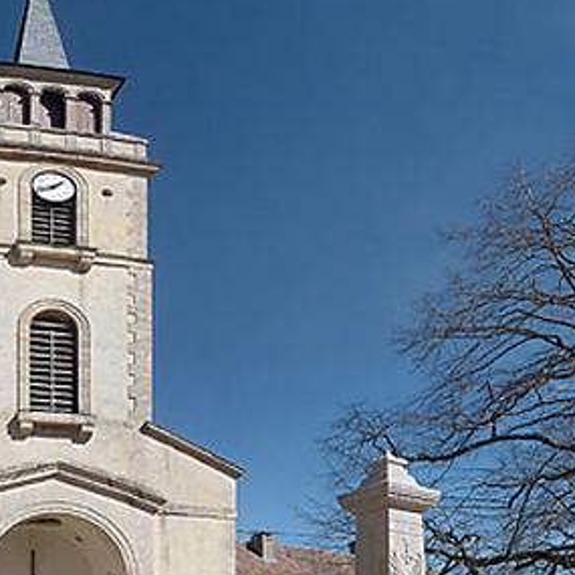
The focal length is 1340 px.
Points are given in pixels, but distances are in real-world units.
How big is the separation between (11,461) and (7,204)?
547 cm

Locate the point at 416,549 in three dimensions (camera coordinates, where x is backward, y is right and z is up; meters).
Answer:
(-14.47, 1.41, -2.87)

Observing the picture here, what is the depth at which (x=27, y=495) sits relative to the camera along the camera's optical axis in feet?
86.9

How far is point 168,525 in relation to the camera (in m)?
27.5

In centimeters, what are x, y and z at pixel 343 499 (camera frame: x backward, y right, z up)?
(-1494, 63, -238)

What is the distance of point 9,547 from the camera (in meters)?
28.8

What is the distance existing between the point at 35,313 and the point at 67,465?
131 inches

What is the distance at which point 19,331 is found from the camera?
27.7 meters

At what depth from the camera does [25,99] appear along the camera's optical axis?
2986 centimetres

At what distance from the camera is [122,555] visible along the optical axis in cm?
2692

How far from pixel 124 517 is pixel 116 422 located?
202 centimetres

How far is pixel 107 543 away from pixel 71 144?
8562 mm

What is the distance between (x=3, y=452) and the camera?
2674 centimetres

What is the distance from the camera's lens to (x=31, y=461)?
1059 inches

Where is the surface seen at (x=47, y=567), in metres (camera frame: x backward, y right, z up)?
(-29.14, -5.27, -6.15)

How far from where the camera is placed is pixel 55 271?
93.0 ft

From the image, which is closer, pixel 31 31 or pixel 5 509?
pixel 5 509

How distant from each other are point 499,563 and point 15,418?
432 inches

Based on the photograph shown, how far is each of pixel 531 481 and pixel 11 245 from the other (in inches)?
510
